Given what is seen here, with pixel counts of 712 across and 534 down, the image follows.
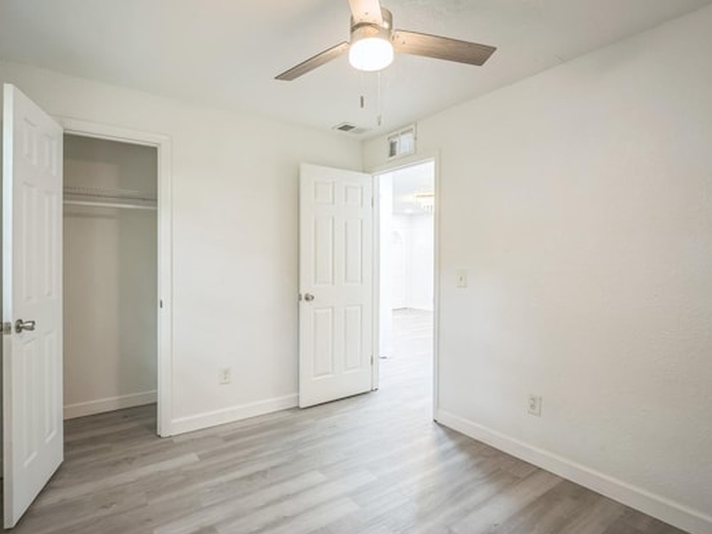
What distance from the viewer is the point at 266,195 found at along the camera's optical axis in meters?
3.25

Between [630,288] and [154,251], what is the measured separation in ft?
11.4

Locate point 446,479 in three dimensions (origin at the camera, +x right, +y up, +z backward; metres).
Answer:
(0.52, -1.24, -2.37)

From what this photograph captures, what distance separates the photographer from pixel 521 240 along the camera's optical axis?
266 centimetres

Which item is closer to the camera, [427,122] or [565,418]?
[565,418]

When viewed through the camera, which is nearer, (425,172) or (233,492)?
(233,492)

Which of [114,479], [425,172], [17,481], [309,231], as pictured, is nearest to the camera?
[17,481]

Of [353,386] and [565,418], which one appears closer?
[565,418]

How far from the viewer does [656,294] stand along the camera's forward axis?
83.6 inches

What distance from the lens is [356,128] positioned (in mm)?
3485

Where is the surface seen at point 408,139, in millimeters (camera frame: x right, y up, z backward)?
(435, 1096, -3385)

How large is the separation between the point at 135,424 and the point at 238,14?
2905 mm

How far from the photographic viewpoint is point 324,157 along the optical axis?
3603mm

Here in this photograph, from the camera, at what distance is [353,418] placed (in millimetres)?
3213

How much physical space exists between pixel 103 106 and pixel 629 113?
3.16m

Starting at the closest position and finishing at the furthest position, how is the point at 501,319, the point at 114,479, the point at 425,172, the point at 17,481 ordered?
the point at 17,481 < the point at 114,479 < the point at 501,319 < the point at 425,172

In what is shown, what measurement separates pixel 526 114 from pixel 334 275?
1.91 meters

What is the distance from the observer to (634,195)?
7.14ft

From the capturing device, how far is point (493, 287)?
282 centimetres

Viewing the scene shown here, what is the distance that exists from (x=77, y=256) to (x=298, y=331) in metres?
1.93

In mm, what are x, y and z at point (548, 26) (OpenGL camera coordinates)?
(946, 1195, -2009)

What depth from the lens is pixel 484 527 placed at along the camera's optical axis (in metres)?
1.97

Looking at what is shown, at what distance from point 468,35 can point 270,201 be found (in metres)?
1.90
